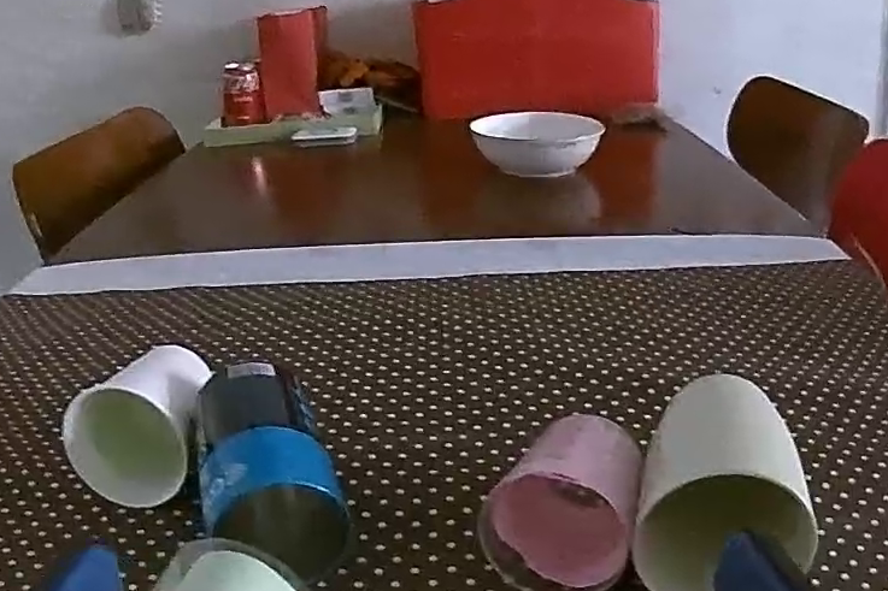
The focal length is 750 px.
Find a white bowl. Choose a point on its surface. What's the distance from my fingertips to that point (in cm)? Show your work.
Where the fingertips would meet: at (423, 539), depth ≈ 12.9 cm
White bowl: at (523, 141), depth ≈ 79.0 cm
Forward = object depth − fingertip depth = 79.0 − 12.9 = 66.1 cm
Right of the fingertips ≈ 11.4 cm
Down from the fingertips ≈ -24.8 cm
Total distance = √(forward² + right² + down²) = √(66.1² + 11.4² + (-24.8)²) = 71.5 cm
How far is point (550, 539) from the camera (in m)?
0.288
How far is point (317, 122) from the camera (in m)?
1.080
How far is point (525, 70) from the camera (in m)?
1.102
